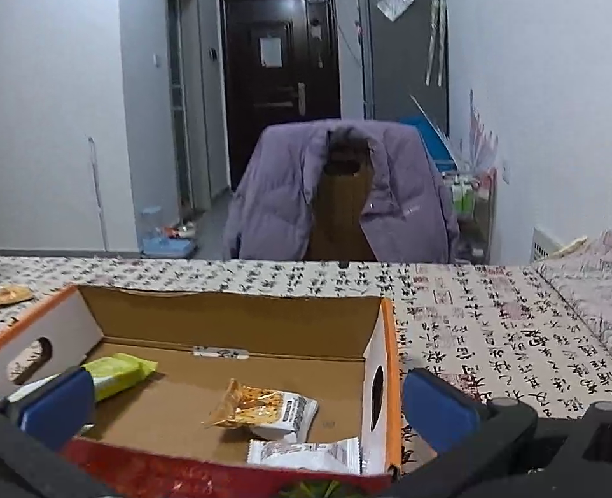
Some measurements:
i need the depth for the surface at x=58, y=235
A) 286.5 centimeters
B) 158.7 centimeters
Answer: A
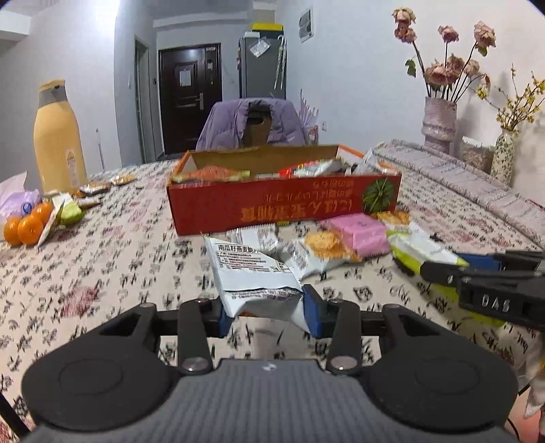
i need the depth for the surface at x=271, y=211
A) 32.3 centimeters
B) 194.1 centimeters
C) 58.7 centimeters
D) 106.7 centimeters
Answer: A
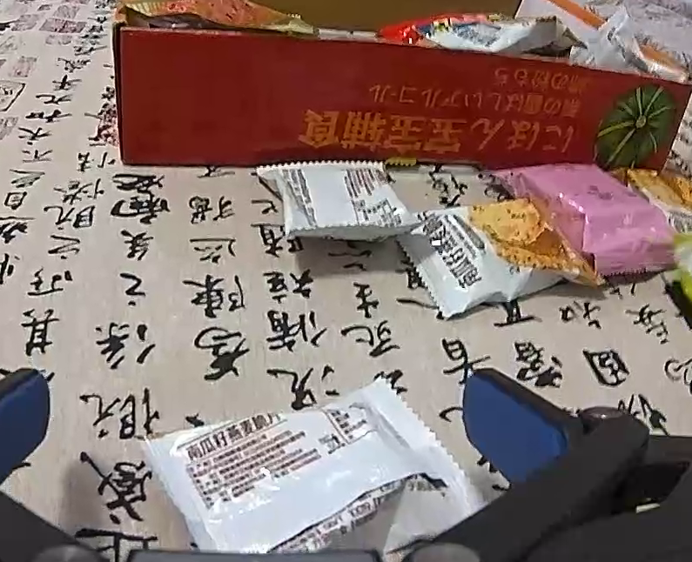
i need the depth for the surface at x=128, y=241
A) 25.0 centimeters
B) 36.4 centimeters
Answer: A
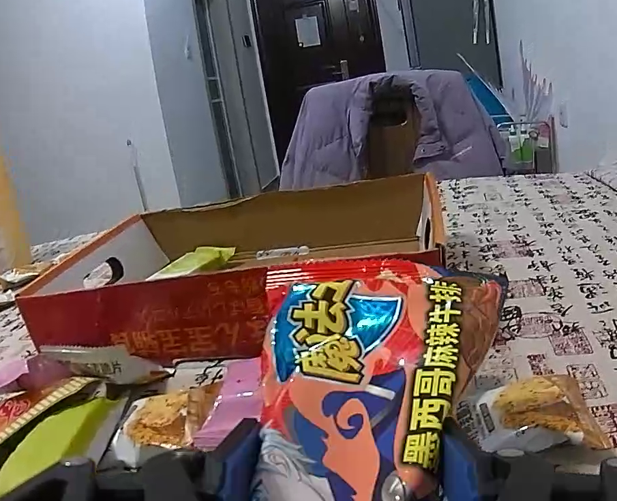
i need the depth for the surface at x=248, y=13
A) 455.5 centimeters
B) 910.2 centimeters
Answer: A
